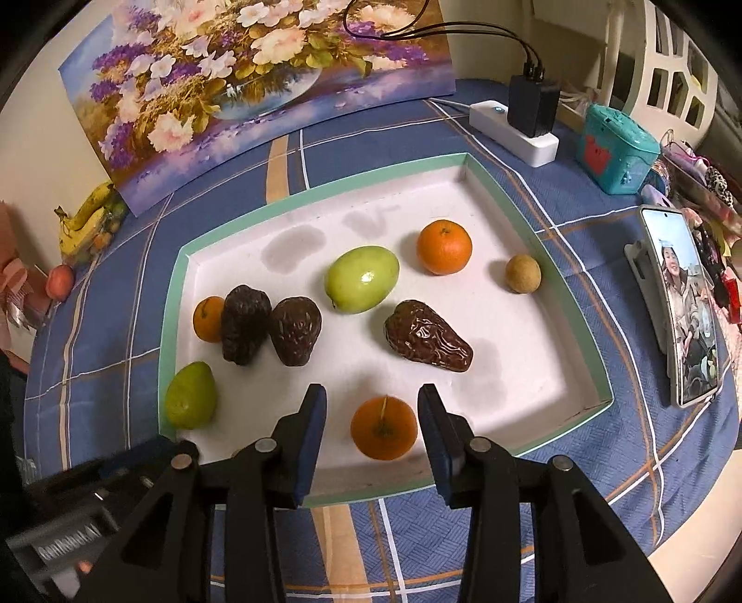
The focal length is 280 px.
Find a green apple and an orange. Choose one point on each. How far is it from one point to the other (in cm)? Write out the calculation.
Green apple: pixel (361, 277), depth ≈ 16.9 cm
Orange: pixel (444, 243), depth ≈ 17.3 cm
Offset in the image plane ≈ 5.7 cm
Depth offset = 17.3 - 16.9 = 0.4 cm
Total distance = √(offset in the image plane² + depth offset²) = √(5.7² + 0.4²) = 5.7 cm
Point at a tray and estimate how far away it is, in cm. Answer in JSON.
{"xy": [534, 381], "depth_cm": 15.4}
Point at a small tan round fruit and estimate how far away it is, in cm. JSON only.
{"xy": [521, 271], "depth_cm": 16.5}
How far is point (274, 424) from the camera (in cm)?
17.2
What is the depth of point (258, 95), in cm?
28.6
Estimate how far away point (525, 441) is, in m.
0.138
